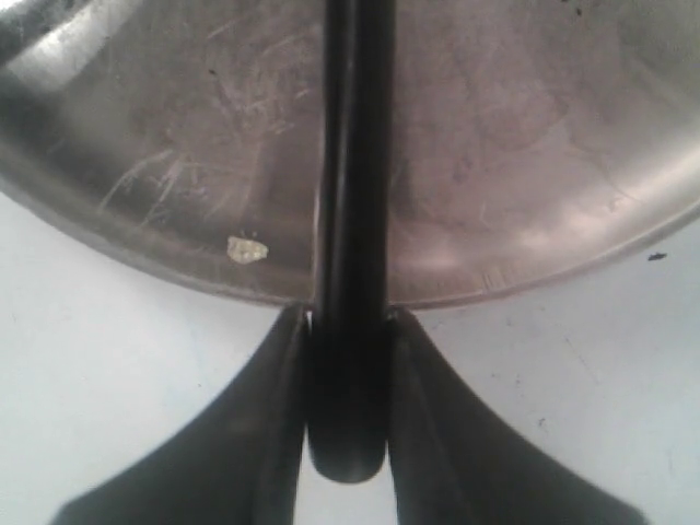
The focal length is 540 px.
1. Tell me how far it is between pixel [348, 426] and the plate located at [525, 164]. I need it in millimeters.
74 millimetres
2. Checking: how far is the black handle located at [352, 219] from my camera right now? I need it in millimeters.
115 millimetres
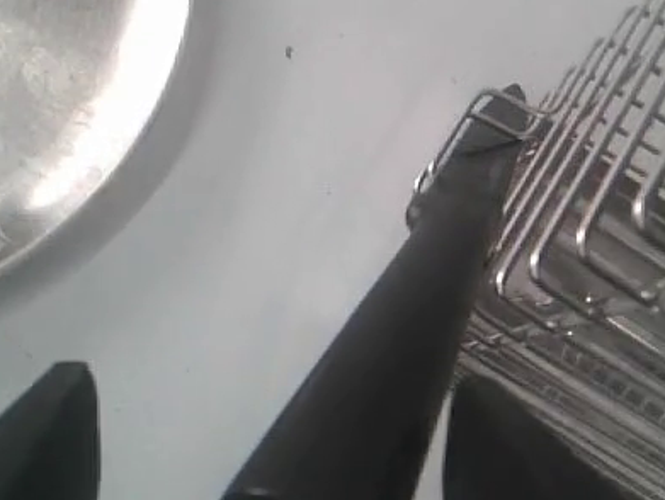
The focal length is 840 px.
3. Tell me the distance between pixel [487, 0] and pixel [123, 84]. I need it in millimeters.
139 millimetres
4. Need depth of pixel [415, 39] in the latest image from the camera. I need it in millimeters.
312 millimetres
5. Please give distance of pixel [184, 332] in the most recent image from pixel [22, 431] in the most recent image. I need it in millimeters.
183 millimetres
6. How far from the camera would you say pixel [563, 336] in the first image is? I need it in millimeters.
146 millimetres
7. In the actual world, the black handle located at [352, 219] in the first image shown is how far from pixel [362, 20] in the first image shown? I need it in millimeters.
42 millimetres
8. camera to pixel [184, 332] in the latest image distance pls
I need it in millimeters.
277 millimetres
